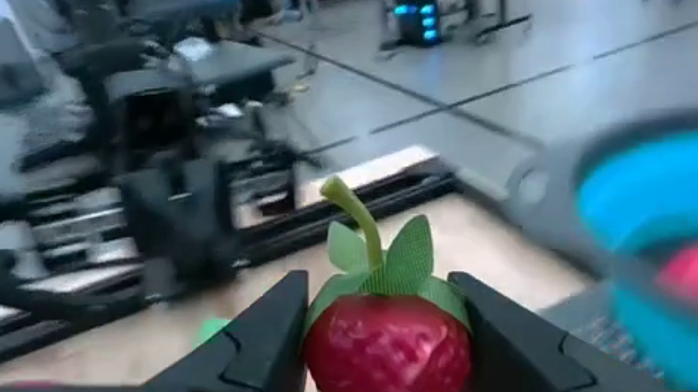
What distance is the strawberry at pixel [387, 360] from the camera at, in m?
I'd estimate 0.080 metres.
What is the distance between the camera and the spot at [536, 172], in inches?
Somewhere near 10.1 inches.
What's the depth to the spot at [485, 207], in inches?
About 24.8 inches.
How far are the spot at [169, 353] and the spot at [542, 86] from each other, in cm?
Around 347.1 centimetres, point to point.
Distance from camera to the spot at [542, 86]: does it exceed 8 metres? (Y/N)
N
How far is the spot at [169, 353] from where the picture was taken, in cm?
About 49.9 centimetres.
